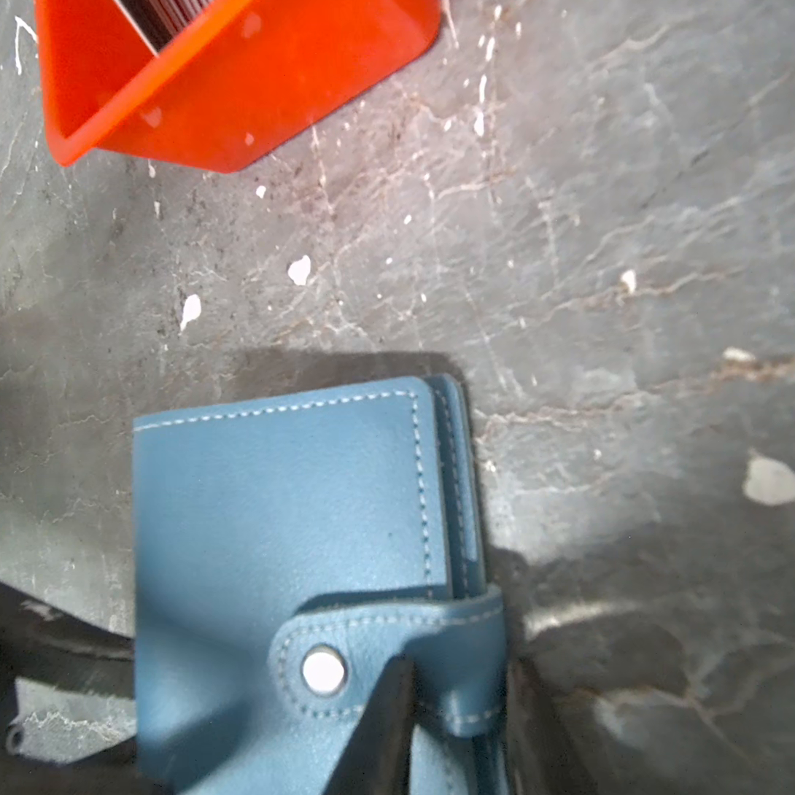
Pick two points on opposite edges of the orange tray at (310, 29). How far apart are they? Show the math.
Physical span ≈ 8.4 cm
Opposite edges: (41, 66), (400, 66)
Span in the image = 400 - 41 = 359 px
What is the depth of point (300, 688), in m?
0.095
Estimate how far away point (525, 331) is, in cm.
9.5
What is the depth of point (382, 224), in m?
0.114
